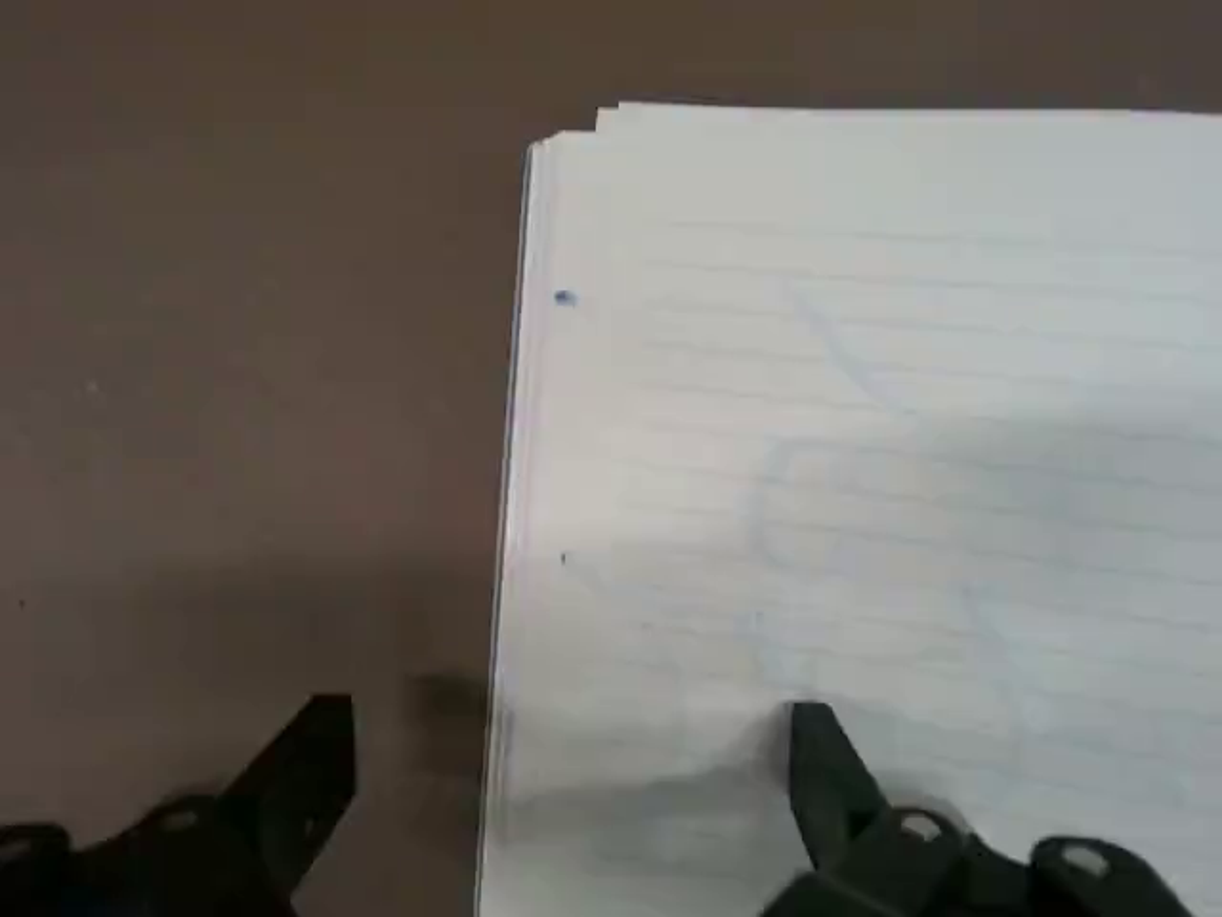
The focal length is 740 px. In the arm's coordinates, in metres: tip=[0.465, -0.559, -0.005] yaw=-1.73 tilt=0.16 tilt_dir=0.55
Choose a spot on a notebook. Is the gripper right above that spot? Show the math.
Notebook: at (867, 405)
Spot straight below the gripper: (575, 709)
Gap right in the image: about 0.058 m
Gap up in the image: about 0.063 m
Image right, in the arm's axes = (cos(yaw), sin(yaw)) = (cos(-1.73), sin(-1.73)) = (-0.159, -0.987)
Image up, in the arm's axes = (-sin(yaw), cos(yaw)) = (0.987, -0.159)
Move = gap right * image right + gap up * image up = 0.058 * (-0.159, -0.987) + 0.063 * (0.987, -0.159) = (0.053, -0.067) m
Goal = tip + move = (0.465, -0.559) + (0.053, -0.067) = (0.518, -0.626) m
Length of the move = sqrt(0.053^2 + (-0.067)^2) = 0.085 m
Lined up (within 0.02 m)? 0.085 >= 0.02, so no
